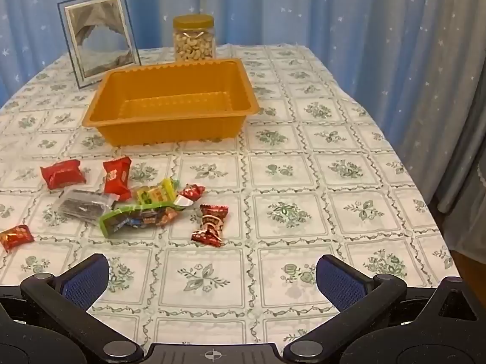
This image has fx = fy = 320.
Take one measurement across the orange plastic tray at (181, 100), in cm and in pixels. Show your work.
Physical span ≈ 27.3 cm
Edge pixels: (88, 108), (255, 96)
Apparent span = √((255 − 88)² + (108 − 96)²) = 167 px
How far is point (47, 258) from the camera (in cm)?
33.8
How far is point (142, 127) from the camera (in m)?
0.475
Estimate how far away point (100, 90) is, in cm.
53.4
